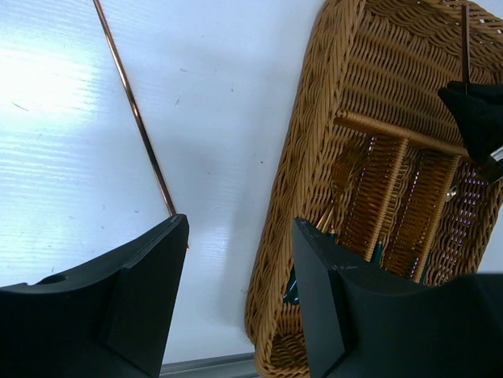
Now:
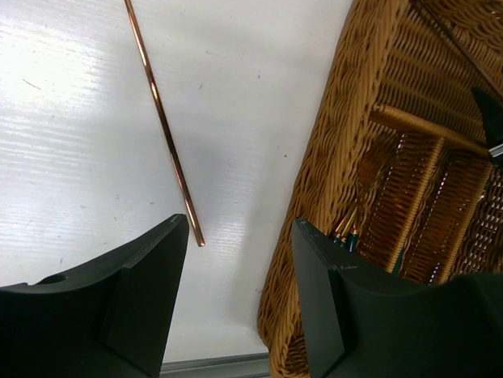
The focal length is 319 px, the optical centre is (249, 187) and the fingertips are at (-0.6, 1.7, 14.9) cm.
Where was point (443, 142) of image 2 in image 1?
[407, 143]
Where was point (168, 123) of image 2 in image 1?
[148, 136]
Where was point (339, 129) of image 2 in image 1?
[307, 135]
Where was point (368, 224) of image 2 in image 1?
[345, 223]
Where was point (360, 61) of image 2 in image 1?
[323, 72]
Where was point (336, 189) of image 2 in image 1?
[306, 190]
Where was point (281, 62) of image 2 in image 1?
[252, 76]
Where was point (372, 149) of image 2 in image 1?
[344, 152]
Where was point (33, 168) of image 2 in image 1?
[23, 183]
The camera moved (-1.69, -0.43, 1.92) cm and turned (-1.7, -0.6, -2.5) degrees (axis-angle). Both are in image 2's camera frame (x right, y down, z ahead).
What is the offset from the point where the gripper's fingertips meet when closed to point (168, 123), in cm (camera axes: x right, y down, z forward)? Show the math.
Same point in image 1: (148, 136)
Lens distortion: small
Corrected for the turn = (148, 136) rotated by (1.7, 0.6, 2.5) degrees = (154, 122)
Shift in x = 154 - 168 = -14 px
Pixels from centre = 154 - 249 = -95 px
Depth = (focal length * move right - pixels from centre * move ahead) / shift = (319 * (-1.69) - (-95) * 1.92) / (-14) = (-539.11 - (-182.4)) / (-14) = -356.71 / (-14) = 25.5 cm
Right of the camera = (x - centre x) * depth / focal length = (168 - 249) * 25.5 / 319 = -6.5 cm
Down from the camera = (y - centre y) * depth / focal length = (123 - 187) * 25.5 / 319 = -5.1 cm
Offset = (right, down, depth) - fingertips = (-6.5, -5.1, 25.5) - (-0.6, 1.7, 14.9) = (-5.9, -6.8, 10.6) cm
Between the fingers? no
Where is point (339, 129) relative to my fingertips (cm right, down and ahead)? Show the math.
Same point in image 1: (307, 135)
Lens distortion: small
Corrected for the turn = (307, 135) rotated by (1.7, 0.6, 2.5) degrees = (313, 128)
Shift in x = 313 - 339 = -26 px
Pixels from centre = 313 - 249 = 64 px
Depth = (focal length * move right - pixels from centre * move ahead) / shift = (319 * (-1.69) - 64 * 1.92) / (-26) = (-539.11 - 122.88) / (-26) = -661.99 / (-26) = 25.5 cm
Right of the camera = (x - centre x) * depth / focal length = (339 - 249) * 25.5 / 319 = 7.2 cm
Down from the camera = (y - centre y) * depth / focal length = (129 - 187) * 25.5 / 319 = -4.6 cm
Offset = (right, down, depth) - fingertips = (7.2, -4.6, 25.5) - (-0.6, 1.7, 14.9) = (7.8, -6.3, 10.6) cm
Between the fingers? no
